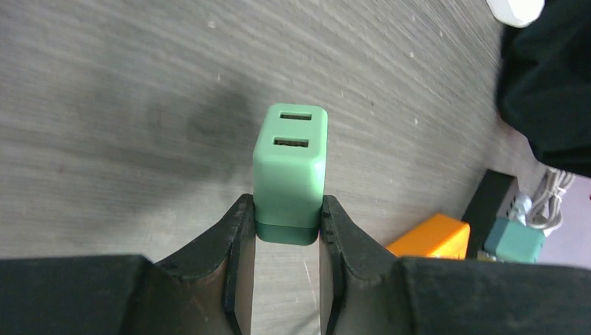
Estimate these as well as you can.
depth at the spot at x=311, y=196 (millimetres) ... 119
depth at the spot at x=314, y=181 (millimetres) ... 115
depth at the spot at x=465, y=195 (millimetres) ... 382
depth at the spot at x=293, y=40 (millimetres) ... 172
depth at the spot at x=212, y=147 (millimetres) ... 157
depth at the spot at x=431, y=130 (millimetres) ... 292
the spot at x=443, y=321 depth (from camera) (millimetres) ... 31
